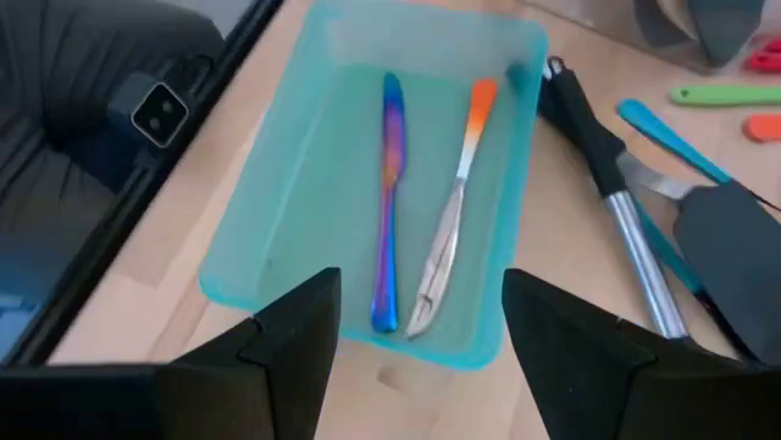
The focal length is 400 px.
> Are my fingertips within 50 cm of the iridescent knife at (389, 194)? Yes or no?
Yes.
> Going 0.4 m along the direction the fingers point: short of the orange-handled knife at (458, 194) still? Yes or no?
No.
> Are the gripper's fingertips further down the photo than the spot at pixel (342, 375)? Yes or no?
No.
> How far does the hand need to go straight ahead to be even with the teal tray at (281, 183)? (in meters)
0.230 m.
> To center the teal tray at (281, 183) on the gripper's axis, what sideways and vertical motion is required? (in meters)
Left: 0.103 m, down: 0.037 m.
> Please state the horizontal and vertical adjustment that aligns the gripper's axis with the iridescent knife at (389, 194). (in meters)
Left: 0.011 m, down: 0.042 m.
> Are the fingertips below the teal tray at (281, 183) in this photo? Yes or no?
Yes.
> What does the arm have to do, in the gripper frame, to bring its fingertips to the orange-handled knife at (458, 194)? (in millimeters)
Right: 45 mm, down: 41 mm, forward: 212 mm.
